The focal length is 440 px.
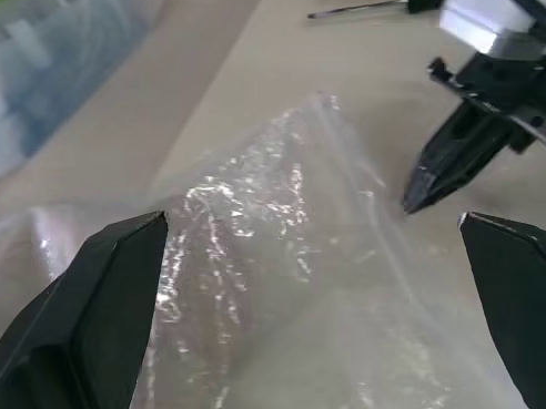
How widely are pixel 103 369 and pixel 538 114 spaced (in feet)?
0.735

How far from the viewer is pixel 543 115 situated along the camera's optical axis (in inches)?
8.28

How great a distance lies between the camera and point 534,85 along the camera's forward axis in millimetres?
209

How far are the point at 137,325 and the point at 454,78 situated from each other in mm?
210

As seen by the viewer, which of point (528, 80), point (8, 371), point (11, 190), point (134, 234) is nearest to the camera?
point (8, 371)

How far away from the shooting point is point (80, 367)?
6.2 centimetres

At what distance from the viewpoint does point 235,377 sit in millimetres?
224

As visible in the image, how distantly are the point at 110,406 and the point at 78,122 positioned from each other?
1.227 feet

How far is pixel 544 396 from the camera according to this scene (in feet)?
0.233

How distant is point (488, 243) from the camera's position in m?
0.092

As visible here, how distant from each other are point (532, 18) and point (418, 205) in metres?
0.109

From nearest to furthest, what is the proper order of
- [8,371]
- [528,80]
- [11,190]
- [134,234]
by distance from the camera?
[8,371] → [134,234] → [528,80] → [11,190]

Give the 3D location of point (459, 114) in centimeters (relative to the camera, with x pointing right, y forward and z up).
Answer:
(10.3, 23.8, 5.0)

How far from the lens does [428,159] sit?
0.246 m

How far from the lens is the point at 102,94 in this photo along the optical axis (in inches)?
16.30

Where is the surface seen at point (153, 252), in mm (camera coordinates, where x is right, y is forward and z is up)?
(-25, 93, -10)

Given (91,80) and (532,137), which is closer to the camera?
(532,137)

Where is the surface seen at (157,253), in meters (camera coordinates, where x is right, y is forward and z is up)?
(-0.025, 0.094, -0.011)

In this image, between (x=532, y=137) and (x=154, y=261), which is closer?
(x=154, y=261)

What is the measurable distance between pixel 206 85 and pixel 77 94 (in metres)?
0.119

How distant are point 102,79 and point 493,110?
0.347 metres

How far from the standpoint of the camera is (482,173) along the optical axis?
0.261 m

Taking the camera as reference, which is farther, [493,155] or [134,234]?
[493,155]
